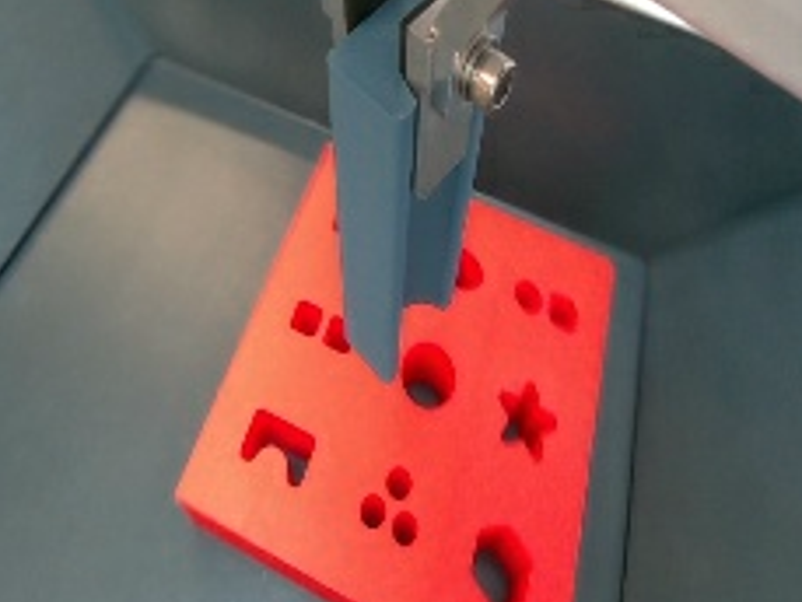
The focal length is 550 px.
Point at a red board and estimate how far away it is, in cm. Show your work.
Location: (450, 526)
Endpoints: (243, 337), (586, 487)
Size in pixels = √((586 - 243)² + (487 - 337)²) = 374 px
Real size ≈ 23.0 cm
Depth = focal length × real size / size in pixels = 550 × 23.0 / 374 = 33.8 cm
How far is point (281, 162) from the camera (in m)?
0.493
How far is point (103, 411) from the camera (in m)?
0.390
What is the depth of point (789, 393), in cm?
33.4
